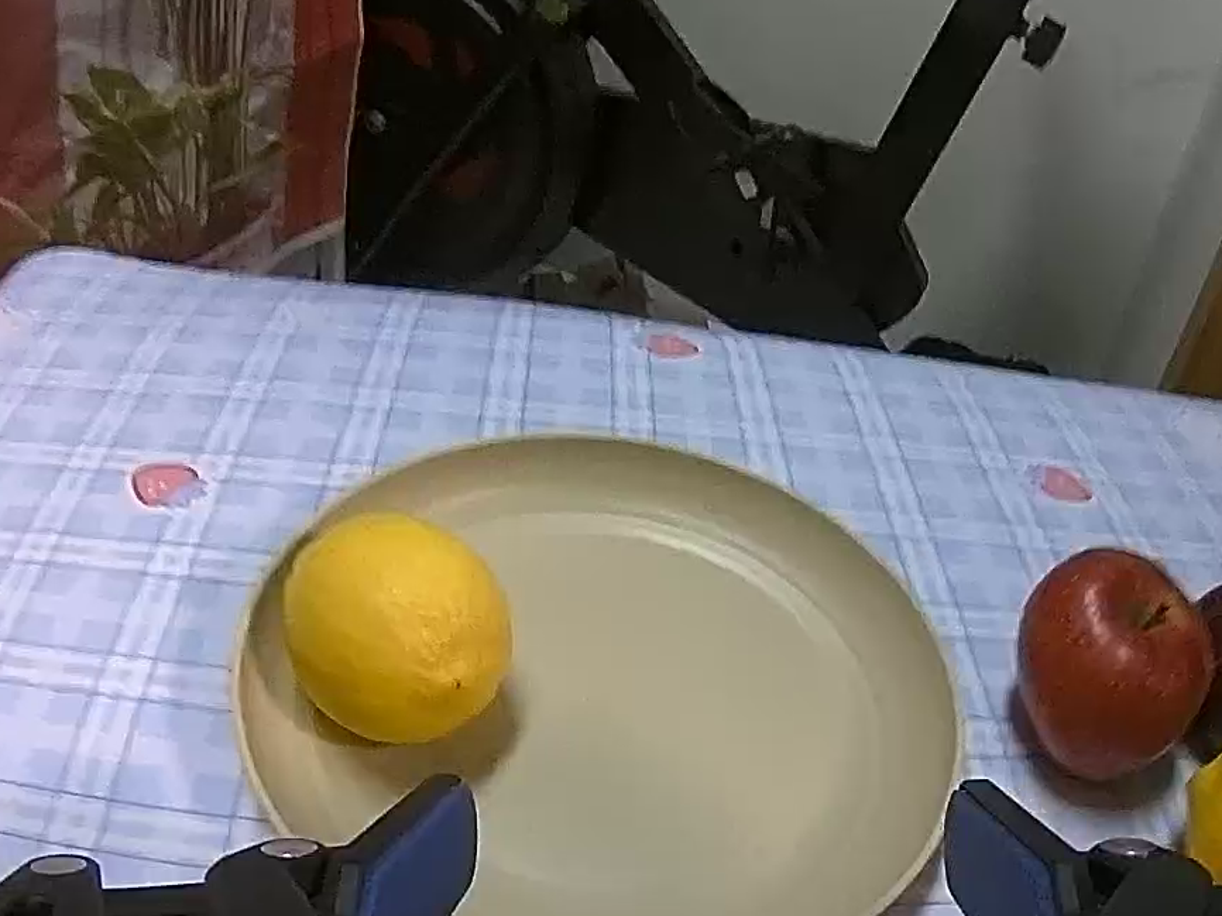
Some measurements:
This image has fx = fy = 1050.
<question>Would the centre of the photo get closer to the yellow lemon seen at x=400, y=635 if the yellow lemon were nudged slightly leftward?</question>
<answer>no</answer>
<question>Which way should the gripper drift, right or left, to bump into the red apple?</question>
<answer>right</answer>
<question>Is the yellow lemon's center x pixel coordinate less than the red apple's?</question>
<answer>yes</answer>
